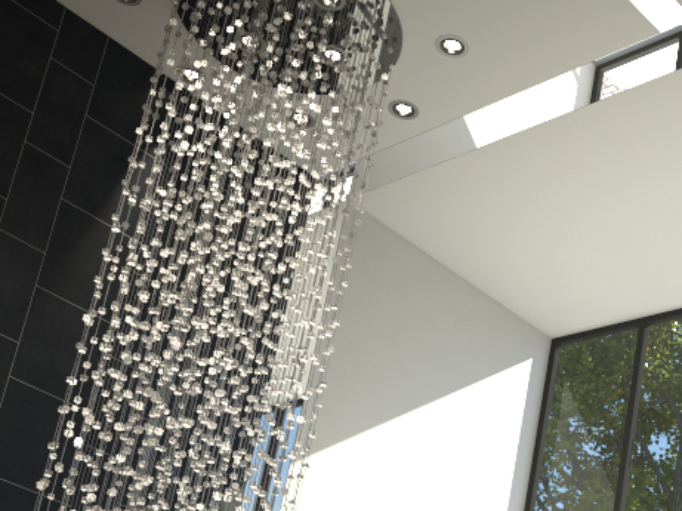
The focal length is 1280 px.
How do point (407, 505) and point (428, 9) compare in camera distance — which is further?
point (407, 505)

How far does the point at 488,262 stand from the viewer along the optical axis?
31.3 feet

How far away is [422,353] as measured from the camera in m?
9.33

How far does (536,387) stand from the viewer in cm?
1013

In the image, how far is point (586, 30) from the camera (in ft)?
23.5

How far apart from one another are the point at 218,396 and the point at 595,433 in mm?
4378

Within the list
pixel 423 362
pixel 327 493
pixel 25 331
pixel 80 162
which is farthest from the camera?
pixel 423 362

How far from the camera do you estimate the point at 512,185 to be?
859cm

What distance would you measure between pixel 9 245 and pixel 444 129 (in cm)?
272

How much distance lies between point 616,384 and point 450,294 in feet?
4.73

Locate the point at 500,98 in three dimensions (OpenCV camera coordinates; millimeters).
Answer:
(949, -893, 7822)

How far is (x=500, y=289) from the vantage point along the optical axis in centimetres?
985

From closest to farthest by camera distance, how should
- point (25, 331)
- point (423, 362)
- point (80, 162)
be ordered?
point (25, 331) → point (80, 162) → point (423, 362)

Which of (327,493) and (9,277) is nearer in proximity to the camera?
(9,277)

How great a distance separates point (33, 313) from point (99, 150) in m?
1.13

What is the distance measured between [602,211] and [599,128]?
2.98 feet

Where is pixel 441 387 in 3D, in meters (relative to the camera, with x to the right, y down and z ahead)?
(0.74, 0.96, 9.39)

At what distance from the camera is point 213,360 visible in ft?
22.1

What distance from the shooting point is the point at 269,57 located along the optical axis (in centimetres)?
796

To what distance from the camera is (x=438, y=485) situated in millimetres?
9131

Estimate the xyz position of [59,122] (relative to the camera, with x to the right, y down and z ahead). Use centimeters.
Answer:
(-160, -72, 775)

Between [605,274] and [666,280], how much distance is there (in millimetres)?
435
